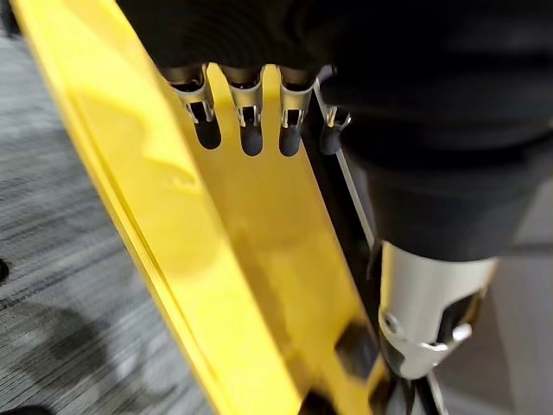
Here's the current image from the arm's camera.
larger camera distance pixel (429,241) or pixel (146,347) ... pixel (146,347)
distance between pixel (146,347) and pixel (429,241) (cm) ... 63.6
camera depth of pixel (67,244) (cm) ... 48.3
pixel (88,367) depth (cm) ... 47.6
straight-line distance pixel (67,244) to pixel (383,314) (cm) ... 58.3
pixel (383,314) depth from viewpoint (cm) ... 9.1
Distance (pixel (21,182), pixel (88,367)) (cm) ... 34.6
pixel (28,258) z distance from camera (cm) ... 44.4
